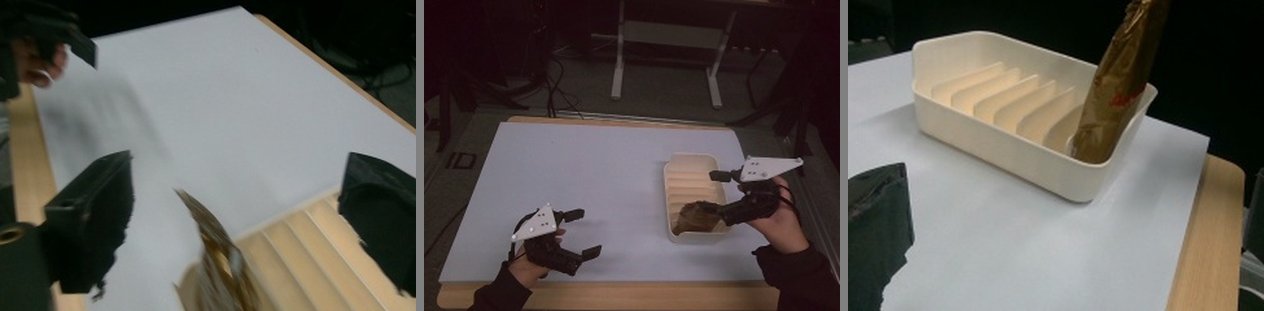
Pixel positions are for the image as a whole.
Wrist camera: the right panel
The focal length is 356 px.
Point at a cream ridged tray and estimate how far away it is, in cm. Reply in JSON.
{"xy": [977, 62], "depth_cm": 44.6}
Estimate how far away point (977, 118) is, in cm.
34.1
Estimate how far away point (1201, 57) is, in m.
0.753
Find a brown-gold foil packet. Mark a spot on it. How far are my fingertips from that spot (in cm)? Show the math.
Where the fingertips would meet: pixel (1075, 191), depth ~ 11.4 cm
Brown-gold foil packet: pixel (1119, 77), depth ~ 28.3 cm
Forward = object depth - fingertip depth = 28.3 - 11.4 = 16.9 cm
Right of the fingertips ~ 5.0 cm
Down from the fingertips ~ -8.0 cm
Total distance = sqrt(forward**2 + right**2 + down**2) = sqrt(16.9**2 + 5.0**2 + (-8.0)**2) = 19.4 cm
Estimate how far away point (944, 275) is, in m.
0.243
